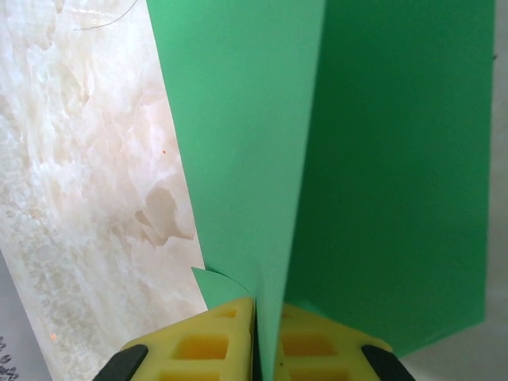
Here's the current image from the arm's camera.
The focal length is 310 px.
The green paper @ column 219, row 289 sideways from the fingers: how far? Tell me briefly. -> About 15mm to the left, I think.
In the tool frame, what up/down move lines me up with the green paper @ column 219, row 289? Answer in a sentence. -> Move 21mm down.
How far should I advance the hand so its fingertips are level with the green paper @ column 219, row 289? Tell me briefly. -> 32mm forward.
